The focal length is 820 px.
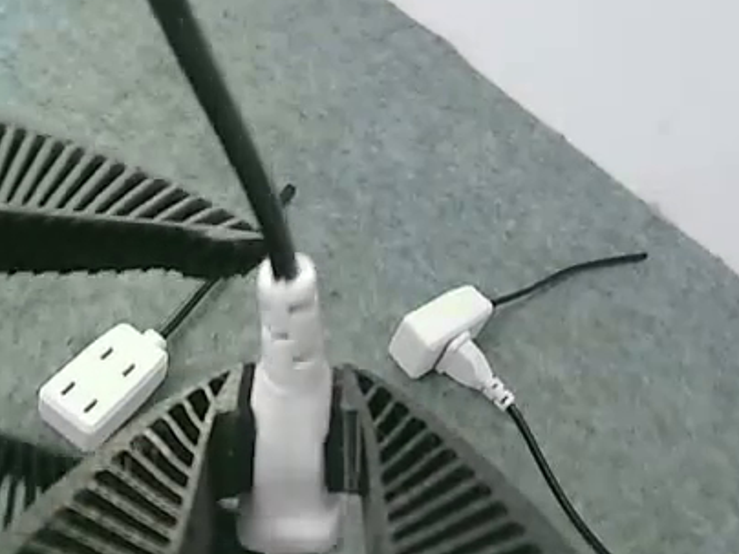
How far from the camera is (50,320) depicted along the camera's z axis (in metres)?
0.35

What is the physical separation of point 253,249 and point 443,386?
25.2 cm

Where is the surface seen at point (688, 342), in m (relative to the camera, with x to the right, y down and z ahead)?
(0.169, 0.034, 0.446)

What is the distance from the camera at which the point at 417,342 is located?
379 millimetres

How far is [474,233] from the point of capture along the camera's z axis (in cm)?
44.9

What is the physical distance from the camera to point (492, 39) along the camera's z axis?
548 millimetres

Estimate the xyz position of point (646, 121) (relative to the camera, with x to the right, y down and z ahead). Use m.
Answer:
(0.169, -0.095, 0.504)

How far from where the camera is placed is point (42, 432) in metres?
0.33

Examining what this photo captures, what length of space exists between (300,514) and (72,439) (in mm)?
241

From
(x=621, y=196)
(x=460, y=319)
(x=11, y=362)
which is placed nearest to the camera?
(x=11, y=362)

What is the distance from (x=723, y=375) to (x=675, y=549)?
106mm

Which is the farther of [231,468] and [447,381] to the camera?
[447,381]

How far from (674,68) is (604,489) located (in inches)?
9.68

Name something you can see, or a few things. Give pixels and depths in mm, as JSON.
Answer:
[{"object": "white two-prong plug", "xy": [288, 432], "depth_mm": 111}, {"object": "loose white outlet socket", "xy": [105, 383], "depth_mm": 326}]

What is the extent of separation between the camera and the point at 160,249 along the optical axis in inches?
5.75

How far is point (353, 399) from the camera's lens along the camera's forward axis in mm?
112

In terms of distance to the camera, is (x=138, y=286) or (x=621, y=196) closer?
(x=138, y=286)

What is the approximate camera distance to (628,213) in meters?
0.49
